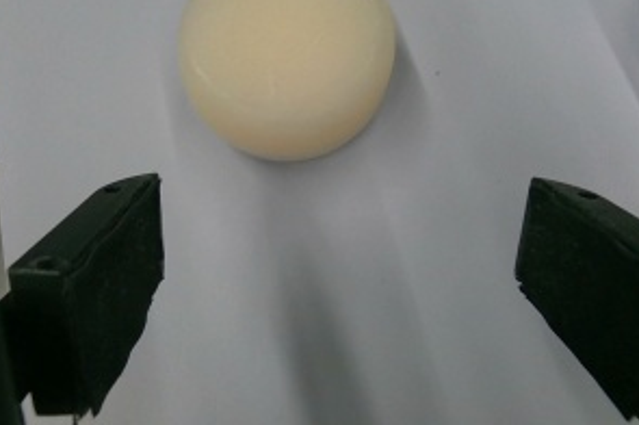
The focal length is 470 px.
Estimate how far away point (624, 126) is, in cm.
15.5
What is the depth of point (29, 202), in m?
0.161
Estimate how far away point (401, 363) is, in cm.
13.9
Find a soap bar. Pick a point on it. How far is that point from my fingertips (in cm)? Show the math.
Where the fingertips would meet: at (331, 192), depth ≈ 11.2 cm
Soap bar: at (289, 44), depth ≈ 12.8 cm
Ahead = object depth - fingertip depth = 12.8 - 11.2 = 1.6 cm
Right of the fingertips ≈ -1.0 cm
Down from the fingertips ≈ -3.9 cm
Distance = sqrt(ahead^2 + right^2 + down^2) = sqrt(1.6^2 + (-1.0)^2 + (-3.9)^2) = 4.3 cm
